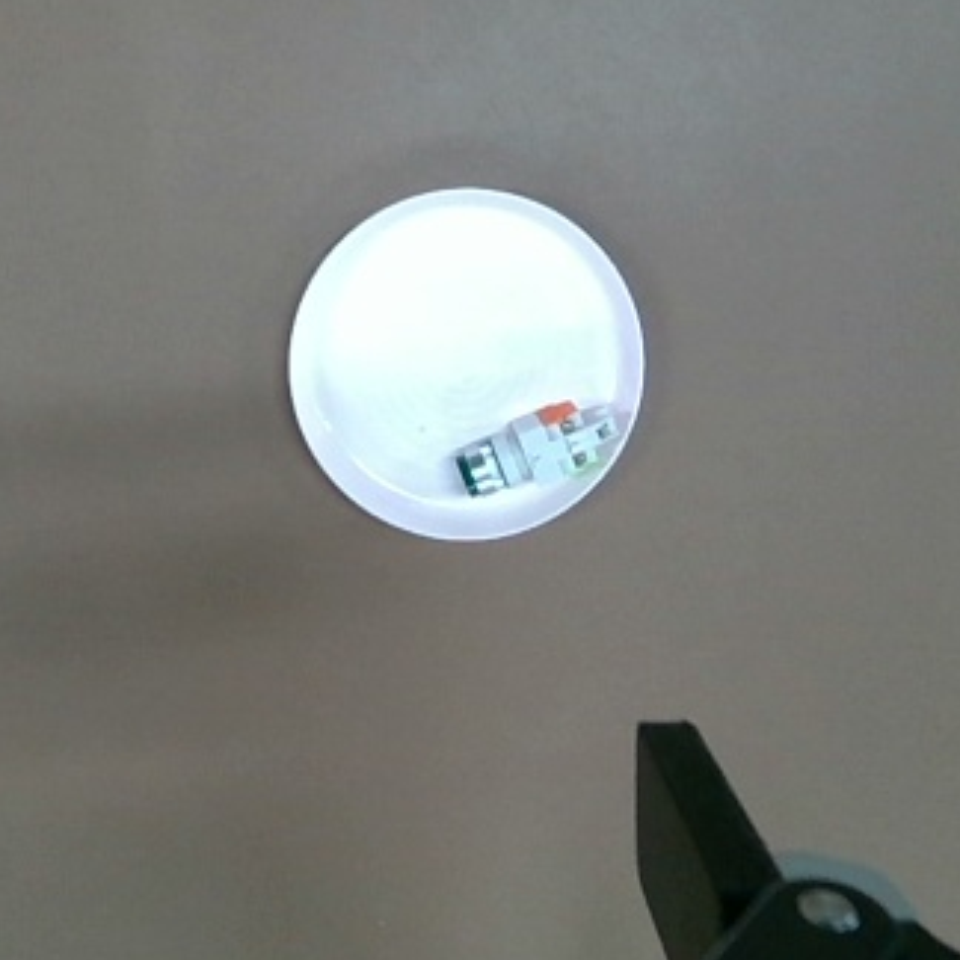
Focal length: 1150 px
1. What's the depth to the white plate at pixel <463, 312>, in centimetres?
Its depth is about 60.5 cm.
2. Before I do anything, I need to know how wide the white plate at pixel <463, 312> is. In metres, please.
Somewhere near 0.183 m.
